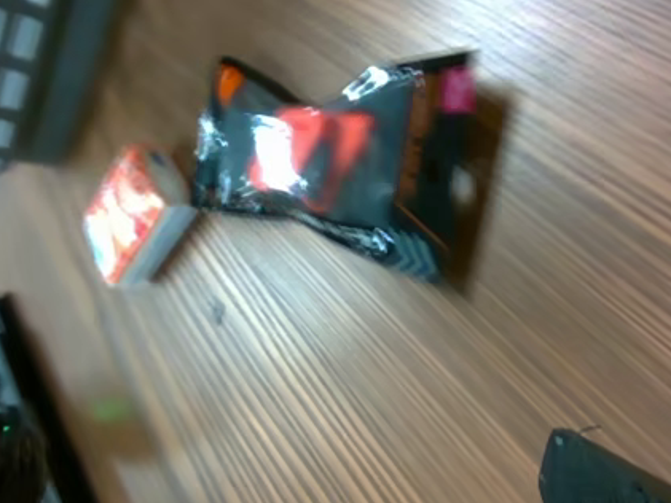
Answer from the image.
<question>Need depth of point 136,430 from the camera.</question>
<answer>325 millimeters.</answer>
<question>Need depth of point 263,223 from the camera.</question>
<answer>259 millimeters.</answer>
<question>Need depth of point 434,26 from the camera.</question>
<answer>206 millimeters.</answer>
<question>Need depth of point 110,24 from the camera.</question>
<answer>356 millimeters.</answer>
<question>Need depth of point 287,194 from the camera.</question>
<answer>228 millimeters.</answer>
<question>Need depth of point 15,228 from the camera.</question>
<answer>454 millimeters.</answer>
